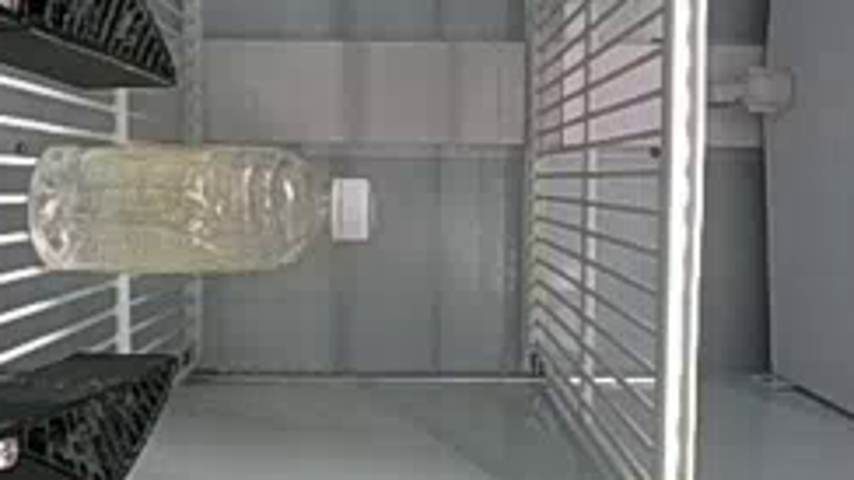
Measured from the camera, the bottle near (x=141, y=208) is 34 cm away.
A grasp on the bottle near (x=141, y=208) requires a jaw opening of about 6 cm.
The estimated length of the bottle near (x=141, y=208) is 15 cm.
